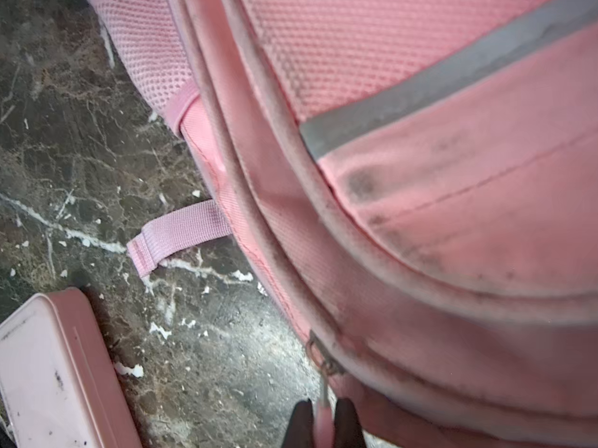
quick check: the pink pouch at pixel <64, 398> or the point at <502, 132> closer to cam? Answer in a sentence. For the pink pouch at pixel <64, 398> versus the point at <502, 132>, closer to the camera is the point at <502, 132>.
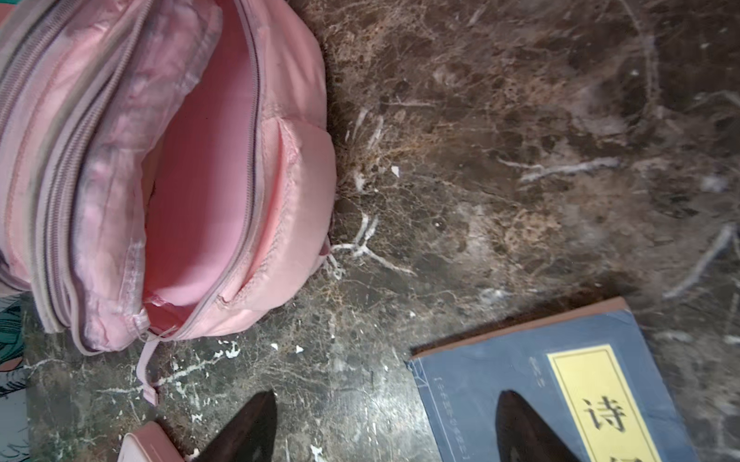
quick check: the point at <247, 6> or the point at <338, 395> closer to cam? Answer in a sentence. For the point at <247, 6> versus the point at <338, 395>, closer to the camera is the point at <247, 6>.
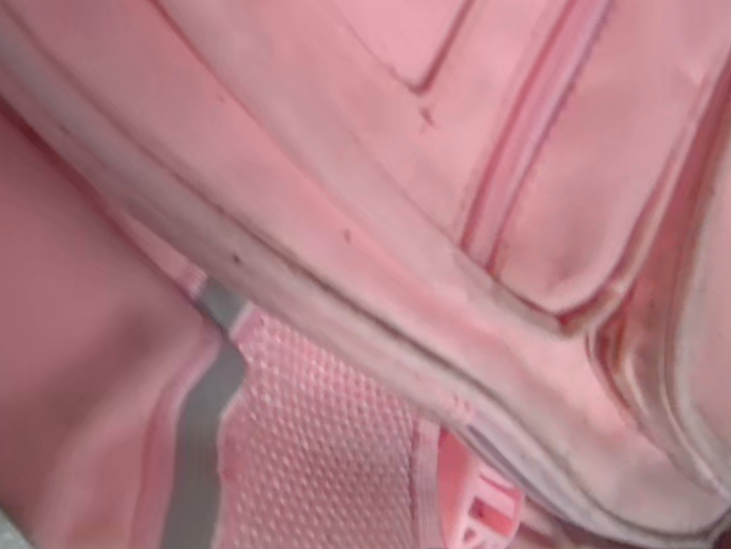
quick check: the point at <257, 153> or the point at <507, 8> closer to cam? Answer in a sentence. For the point at <257, 153> versus the point at <507, 8>, closer to the camera is the point at <257, 153>.
